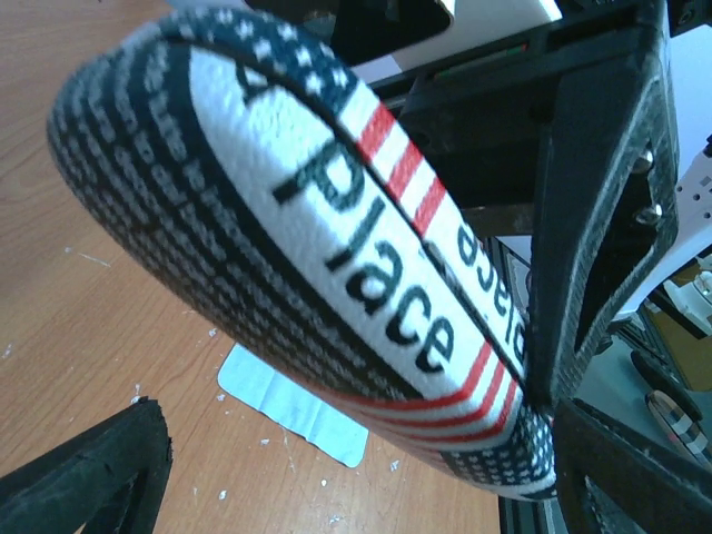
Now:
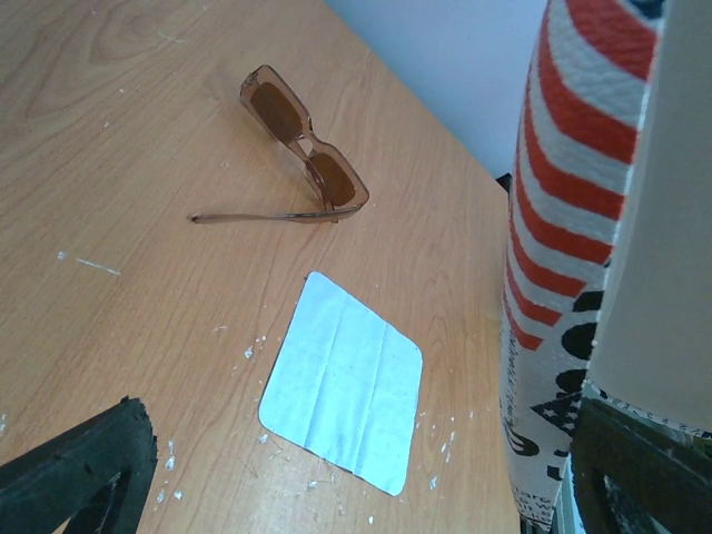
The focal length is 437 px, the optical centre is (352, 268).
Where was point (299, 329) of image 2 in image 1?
hidden
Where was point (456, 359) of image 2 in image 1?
hidden
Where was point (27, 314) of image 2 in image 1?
[37, 283]
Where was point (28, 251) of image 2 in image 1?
[43, 245]
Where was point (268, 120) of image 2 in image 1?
hidden
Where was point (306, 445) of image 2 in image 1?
[261, 409]
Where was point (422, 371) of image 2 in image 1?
hidden
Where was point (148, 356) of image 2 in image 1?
[126, 323]
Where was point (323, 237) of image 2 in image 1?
hidden
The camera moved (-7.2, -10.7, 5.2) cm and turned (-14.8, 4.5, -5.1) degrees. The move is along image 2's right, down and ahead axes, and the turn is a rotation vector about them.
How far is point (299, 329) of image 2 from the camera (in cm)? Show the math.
In image 1: hidden, so can't triangulate
Depth ≈ 33.0 cm
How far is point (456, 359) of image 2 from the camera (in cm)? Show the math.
In image 1: hidden, so can't triangulate
Depth ≈ 44.7 cm
